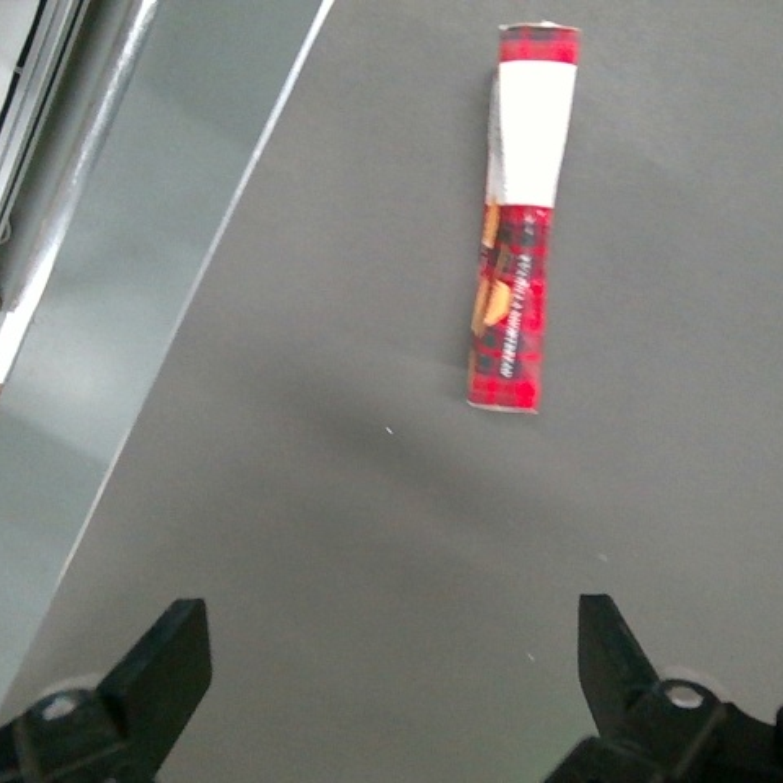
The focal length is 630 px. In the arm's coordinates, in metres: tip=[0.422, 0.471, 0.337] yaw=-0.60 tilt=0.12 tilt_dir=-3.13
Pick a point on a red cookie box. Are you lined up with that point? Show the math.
Red cookie box: pixel (517, 222)
Spot straight below the gripper: (459, 366)
Offset right in the image ≈ 0.039 m
Offset up in the image ≈ 0.102 m
Image right, in the arm's axes = (cos(yaw), sin(yaw)) = (cos(-0.60), sin(-0.60)) = (0.825, -0.565)
Image up, in the arm's axes = (-sin(yaw), cos(yaw)) = (0.565, 0.825)
Move = offset right · image right + offset up · image up = 0.039 · (0.825, -0.565) + 0.102 · (0.565, 0.825) = (0.090, 0.062) m
Goal = tip + move = (0.422, 0.471) + (0.090, 0.062) = (0.512, 0.533) m
Distance to move = √(0.090² + 0.062²) = 0.109 m
Lined up (within 0.02 m)? 0.109 ≥ 0.02, so no
